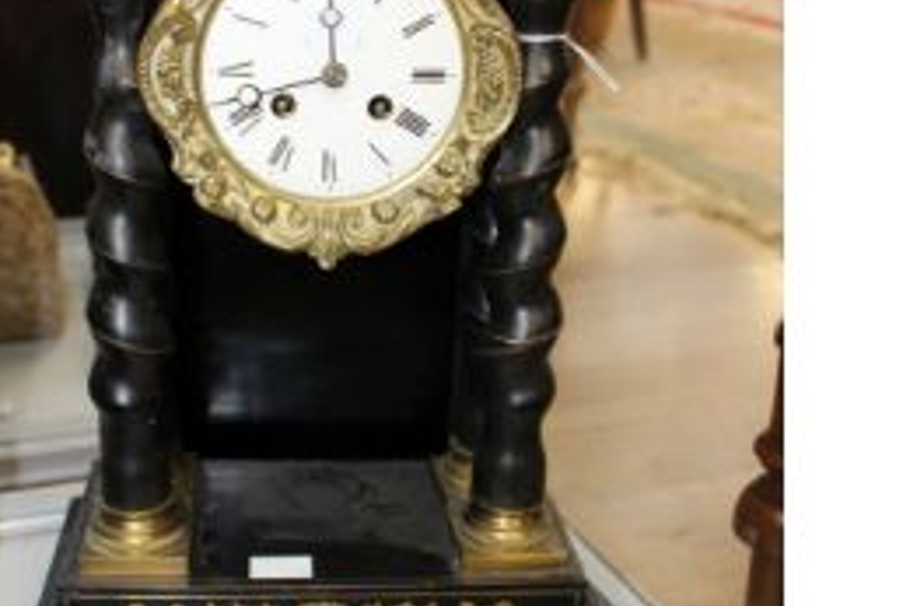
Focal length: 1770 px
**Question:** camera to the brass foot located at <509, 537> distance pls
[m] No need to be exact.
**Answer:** 0.69m

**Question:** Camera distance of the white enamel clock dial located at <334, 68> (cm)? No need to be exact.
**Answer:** 64cm

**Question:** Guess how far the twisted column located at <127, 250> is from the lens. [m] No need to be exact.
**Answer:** 0.65m

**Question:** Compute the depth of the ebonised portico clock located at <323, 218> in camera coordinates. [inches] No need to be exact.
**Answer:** 26in

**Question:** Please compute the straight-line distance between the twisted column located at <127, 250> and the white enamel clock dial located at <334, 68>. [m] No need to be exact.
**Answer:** 0.10m

